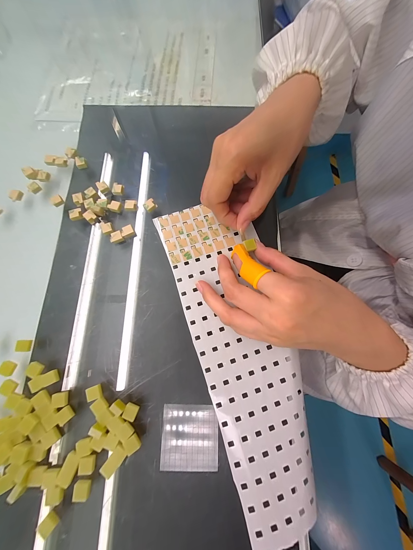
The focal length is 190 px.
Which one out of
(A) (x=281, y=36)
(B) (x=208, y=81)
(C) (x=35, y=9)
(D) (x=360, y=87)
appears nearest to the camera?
(A) (x=281, y=36)

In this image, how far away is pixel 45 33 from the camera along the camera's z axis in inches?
23.78

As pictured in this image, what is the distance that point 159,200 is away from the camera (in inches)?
41.19

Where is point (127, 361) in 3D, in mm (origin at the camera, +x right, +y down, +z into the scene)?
(-306, 335, 744)

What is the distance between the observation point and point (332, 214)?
0.336m

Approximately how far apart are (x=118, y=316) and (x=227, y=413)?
35.06 inches

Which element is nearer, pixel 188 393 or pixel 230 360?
pixel 230 360

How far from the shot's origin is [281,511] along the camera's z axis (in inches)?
5.70

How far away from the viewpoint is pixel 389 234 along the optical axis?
21.9 centimetres

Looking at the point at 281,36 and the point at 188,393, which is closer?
the point at 281,36

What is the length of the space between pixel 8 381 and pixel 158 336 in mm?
663

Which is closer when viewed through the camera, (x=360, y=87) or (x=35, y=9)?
(x=360, y=87)

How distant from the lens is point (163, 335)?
0.815 meters

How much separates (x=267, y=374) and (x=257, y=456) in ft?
0.199

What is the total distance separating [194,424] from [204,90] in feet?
8.737

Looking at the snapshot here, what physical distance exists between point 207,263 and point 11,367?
0.199m

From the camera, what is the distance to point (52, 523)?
143mm

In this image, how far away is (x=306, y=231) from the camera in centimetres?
36.0

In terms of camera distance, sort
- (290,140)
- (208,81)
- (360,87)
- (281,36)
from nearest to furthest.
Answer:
(290,140)
(281,36)
(360,87)
(208,81)

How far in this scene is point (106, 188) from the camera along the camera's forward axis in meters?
0.215

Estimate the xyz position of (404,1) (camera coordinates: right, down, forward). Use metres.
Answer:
(0.188, -0.260, 0.182)

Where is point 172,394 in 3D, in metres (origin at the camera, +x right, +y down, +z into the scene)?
(-0.386, 1.349, 2.173)

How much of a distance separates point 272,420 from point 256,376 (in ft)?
0.117
